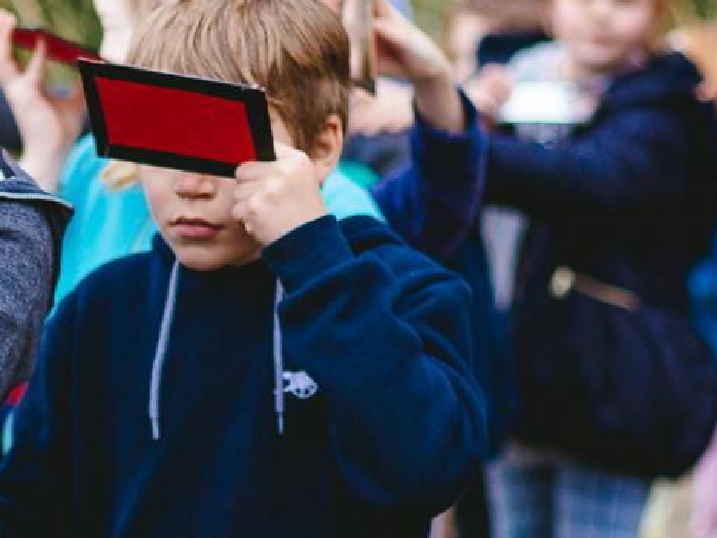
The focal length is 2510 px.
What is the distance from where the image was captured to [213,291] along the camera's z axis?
2.65 metres

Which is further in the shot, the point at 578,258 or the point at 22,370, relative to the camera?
the point at 578,258

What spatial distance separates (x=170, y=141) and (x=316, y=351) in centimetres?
26

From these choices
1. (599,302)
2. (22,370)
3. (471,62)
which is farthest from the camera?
(471,62)

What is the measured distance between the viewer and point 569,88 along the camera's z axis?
13.8 ft

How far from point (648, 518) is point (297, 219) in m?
3.35

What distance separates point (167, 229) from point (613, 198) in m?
1.42

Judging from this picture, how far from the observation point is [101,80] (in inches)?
88.7

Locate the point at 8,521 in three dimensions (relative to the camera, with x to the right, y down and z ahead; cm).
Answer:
(-37, 27, 263)

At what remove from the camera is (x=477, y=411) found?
8.34ft

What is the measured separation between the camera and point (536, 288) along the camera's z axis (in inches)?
159

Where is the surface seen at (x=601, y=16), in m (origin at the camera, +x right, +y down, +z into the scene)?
(0.39, -0.41, 4.21)

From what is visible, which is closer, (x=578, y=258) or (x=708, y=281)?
(x=578, y=258)

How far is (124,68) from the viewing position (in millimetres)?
2220

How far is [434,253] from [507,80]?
3.54 feet

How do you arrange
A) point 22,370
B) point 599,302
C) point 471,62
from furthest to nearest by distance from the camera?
point 471,62 → point 599,302 → point 22,370

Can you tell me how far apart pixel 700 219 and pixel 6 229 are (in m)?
2.16

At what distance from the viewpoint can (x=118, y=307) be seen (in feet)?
8.77

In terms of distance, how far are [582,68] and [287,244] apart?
1.85 m

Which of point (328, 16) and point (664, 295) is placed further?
point (664, 295)

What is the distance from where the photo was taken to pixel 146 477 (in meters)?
2.58

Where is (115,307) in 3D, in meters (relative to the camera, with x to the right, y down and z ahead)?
(-0.26, 0.04, 2.68)

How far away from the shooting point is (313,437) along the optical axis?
8.55 feet
